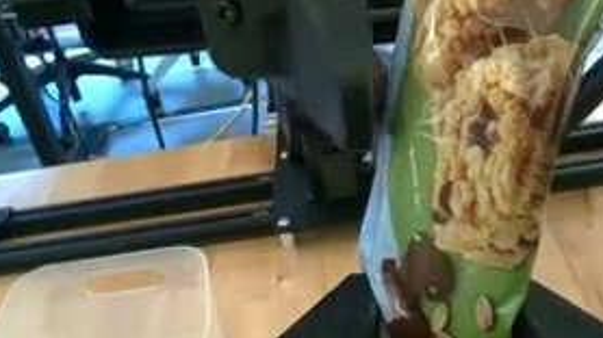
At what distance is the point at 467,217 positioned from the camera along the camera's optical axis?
8.5 centimetres

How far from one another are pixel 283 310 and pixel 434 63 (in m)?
0.466

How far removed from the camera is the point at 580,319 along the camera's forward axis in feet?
0.276

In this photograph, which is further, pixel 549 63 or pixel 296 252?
pixel 296 252

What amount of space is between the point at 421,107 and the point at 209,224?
1.783 ft

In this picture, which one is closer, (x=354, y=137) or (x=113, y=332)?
(x=354, y=137)

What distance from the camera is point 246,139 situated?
739 mm

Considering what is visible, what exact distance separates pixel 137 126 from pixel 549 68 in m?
2.556

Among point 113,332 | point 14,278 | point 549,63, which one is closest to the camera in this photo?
point 549,63

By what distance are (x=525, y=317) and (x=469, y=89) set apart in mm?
29

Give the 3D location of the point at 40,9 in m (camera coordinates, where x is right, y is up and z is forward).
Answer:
(-0.319, 0.195, 0.885)

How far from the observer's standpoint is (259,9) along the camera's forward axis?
0.154 m

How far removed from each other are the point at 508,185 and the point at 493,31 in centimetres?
1.9

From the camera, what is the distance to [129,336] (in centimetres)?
54.2

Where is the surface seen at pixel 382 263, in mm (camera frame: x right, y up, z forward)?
(11, -13, 93)

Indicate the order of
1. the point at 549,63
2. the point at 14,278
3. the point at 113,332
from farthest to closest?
the point at 14,278 > the point at 113,332 > the point at 549,63

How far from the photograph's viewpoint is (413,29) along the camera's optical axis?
0.091 meters

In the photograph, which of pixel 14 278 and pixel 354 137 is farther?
pixel 14 278

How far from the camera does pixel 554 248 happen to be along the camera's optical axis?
53.8 centimetres

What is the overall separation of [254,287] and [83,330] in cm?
13.6

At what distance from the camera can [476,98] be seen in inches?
3.34

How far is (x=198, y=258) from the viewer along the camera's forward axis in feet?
1.874

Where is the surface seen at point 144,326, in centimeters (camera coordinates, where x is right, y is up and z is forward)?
(-12.0, -12.2, 54.7)
